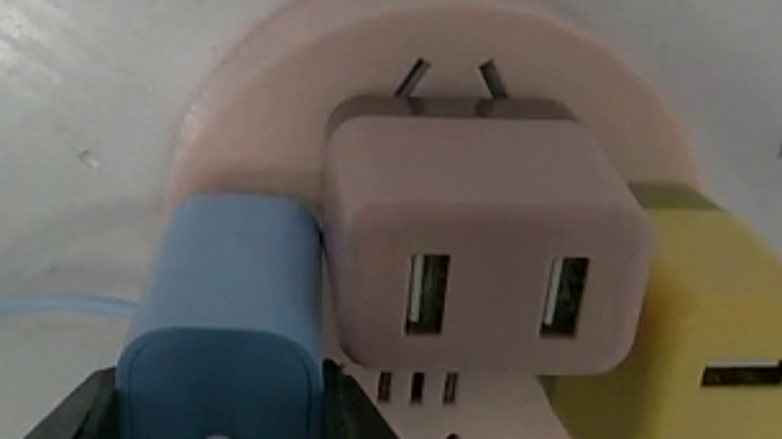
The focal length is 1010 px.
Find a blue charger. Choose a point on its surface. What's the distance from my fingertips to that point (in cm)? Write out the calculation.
Where the fingertips would meet: at (221, 392), depth ~ 14.9 cm
Blue charger: at (223, 350), depth ~ 13.0 cm
Ahead = object depth - fingertip depth = 13.0 - 14.9 = -1.9 cm
Right of the fingertips ~ 0.1 cm
Down from the fingertips ~ -0.8 cm
Distance = sqrt(ahead**2 + right**2 + down**2) = sqrt((-1.9)**2 + 0.1**2 + (-0.8)**2) = 2.1 cm
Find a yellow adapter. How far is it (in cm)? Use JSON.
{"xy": [693, 432], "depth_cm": 15.4}
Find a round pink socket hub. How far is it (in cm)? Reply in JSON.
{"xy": [348, 42], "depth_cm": 17.7}
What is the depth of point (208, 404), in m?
0.133
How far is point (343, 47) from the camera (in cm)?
17.8
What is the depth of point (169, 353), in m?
0.131
